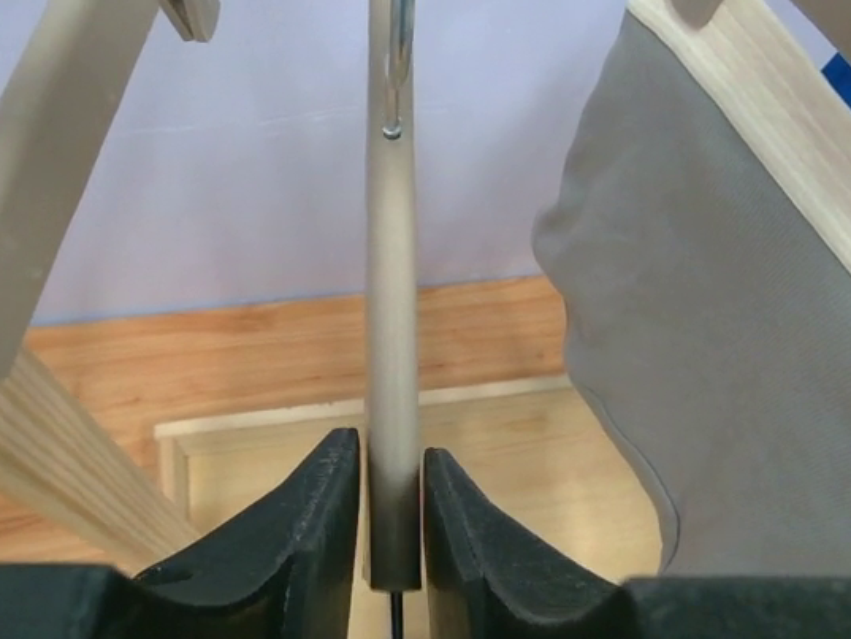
Q1. State the lateral offset of the metal hook located at (396,72) with respect to the gripper tips. In inches, please.
A1. 0.1 inches right

Q2. Still short of the metal hook located at (396,72) after the jaws advance 1.2 inches straight ahead? Write 1 for yes and 0 for no.
A2. 1

